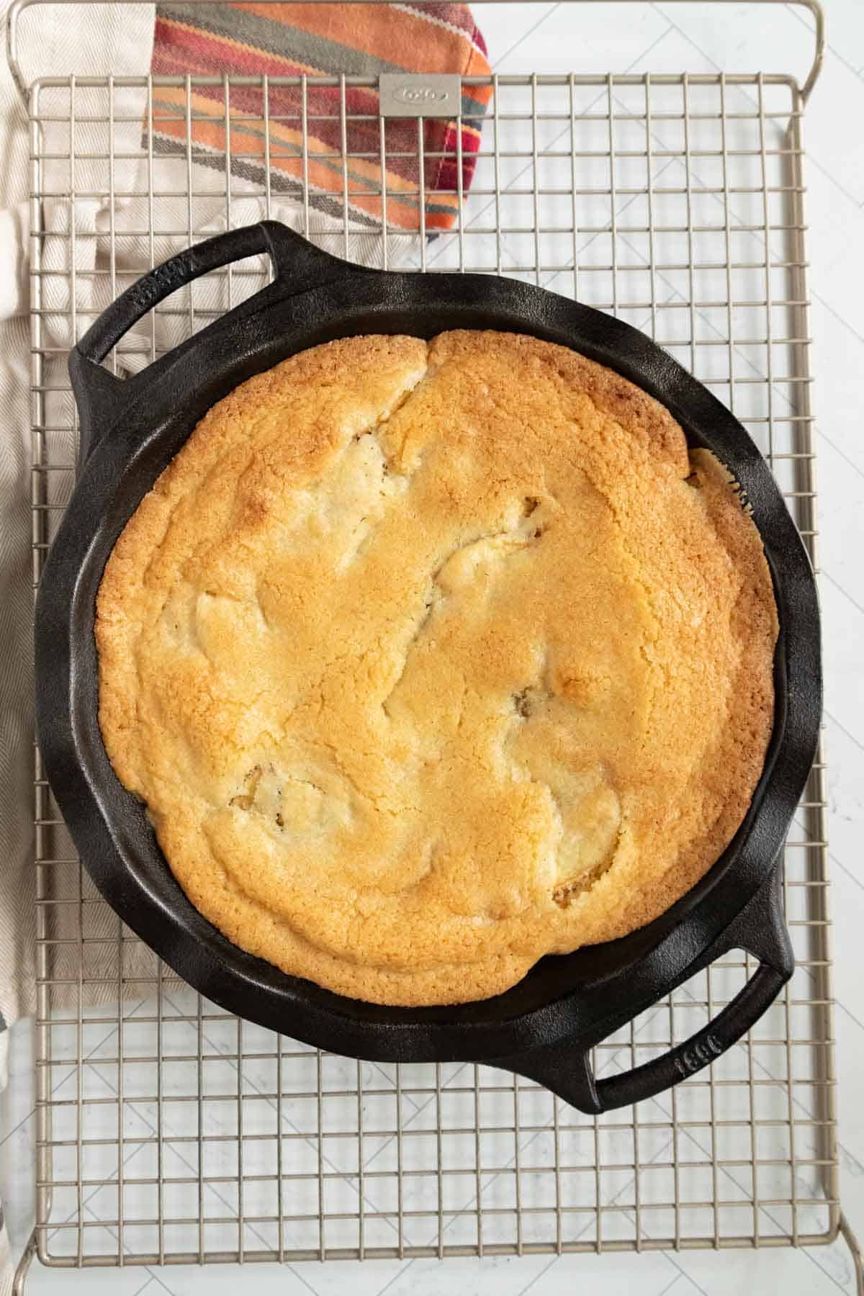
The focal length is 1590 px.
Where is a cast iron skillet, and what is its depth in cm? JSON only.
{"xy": [121, 824], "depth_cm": 54.1}
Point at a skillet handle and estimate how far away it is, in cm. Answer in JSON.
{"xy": [700, 1046], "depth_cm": 53.4}
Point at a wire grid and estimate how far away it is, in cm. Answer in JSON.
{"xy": [294, 1109], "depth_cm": 63.8}
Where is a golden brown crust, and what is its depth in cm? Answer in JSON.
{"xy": [438, 664], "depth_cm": 53.4}
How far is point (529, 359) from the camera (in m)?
0.540
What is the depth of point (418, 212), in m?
0.634
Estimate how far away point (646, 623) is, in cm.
52.7
